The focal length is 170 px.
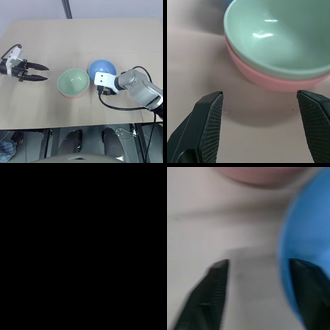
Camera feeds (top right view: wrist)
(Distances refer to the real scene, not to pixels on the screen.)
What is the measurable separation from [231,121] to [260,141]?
0.118ft

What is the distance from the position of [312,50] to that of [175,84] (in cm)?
17.7

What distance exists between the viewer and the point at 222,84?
8.22 inches

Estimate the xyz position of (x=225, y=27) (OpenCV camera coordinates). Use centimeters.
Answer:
(-2.2, -5.2, 16.4)

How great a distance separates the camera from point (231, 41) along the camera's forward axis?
156 millimetres

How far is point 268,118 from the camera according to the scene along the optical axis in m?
0.187

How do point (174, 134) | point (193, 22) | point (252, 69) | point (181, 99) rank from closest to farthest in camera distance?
point (174, 134) → point (252, 69) → point (181, 99) → point (193, 22)

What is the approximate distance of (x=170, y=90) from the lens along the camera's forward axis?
20.2 centimetres

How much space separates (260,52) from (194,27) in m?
0.113

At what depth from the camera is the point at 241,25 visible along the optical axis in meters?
0.213

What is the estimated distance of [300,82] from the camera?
0.500 ft

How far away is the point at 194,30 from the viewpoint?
0.845 feet

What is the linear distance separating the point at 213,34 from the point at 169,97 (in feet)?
0.369

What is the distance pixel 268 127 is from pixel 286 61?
0.089m

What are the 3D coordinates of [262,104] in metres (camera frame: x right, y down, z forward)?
(0.016, 0.026, 0.196)

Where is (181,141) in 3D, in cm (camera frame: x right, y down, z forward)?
(-2.4, 2.1, 6.1)

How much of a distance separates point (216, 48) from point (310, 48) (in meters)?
0.126

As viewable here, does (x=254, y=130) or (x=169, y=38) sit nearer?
(x=254, y=130)

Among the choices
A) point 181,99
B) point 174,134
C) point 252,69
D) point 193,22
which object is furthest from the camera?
point 193,22

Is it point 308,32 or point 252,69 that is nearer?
point 252,69

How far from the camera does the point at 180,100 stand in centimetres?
19.5

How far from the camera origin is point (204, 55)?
0.231m

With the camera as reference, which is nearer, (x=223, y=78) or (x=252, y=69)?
(x=252, y=69)
